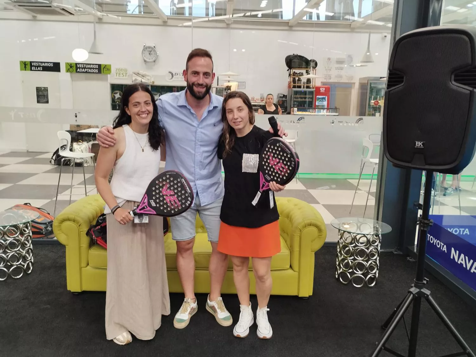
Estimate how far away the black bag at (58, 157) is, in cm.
384.8
